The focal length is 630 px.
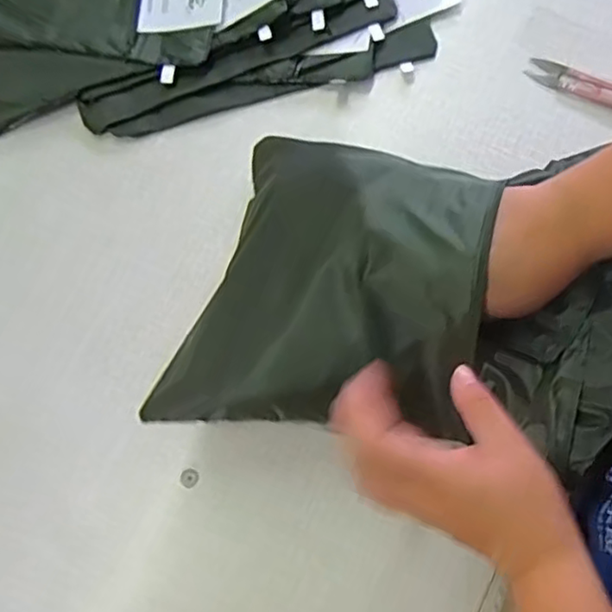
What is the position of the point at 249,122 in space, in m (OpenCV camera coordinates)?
(-0.045, -0.160, 0.574)

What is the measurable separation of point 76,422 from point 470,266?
345 millimetres

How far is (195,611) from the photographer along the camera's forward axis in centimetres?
47.6

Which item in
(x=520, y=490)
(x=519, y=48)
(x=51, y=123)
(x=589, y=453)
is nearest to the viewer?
(x=520, y=490)

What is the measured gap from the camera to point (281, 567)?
47.5 centimetres

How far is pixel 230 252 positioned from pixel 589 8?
393 mm

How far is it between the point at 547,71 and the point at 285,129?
0.237 m

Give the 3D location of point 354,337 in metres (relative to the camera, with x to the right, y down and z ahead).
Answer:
(0.033, 0.020, 0.397)

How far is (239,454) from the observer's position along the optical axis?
1.620 feet

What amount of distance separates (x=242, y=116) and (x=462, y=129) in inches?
7.65

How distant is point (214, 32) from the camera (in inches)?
23.25

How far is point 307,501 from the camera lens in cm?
47.9

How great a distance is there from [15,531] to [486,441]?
39.5cm

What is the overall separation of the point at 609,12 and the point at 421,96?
19.2cm

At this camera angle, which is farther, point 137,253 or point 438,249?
point 137,253

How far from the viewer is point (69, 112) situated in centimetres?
60.3

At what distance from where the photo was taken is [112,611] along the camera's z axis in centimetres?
49.2

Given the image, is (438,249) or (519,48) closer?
(438,249)

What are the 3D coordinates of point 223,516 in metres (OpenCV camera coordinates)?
(-0.060, 0.162, 0.491)

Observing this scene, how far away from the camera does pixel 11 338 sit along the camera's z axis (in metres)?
0.569

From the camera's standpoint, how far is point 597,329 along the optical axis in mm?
369

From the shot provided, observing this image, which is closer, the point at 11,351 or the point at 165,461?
the point at 165,461

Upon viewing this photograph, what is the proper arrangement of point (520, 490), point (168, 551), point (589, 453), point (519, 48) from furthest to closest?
point (519, 48) > point (168, 551) > point (589, 453) > point (520, 490)
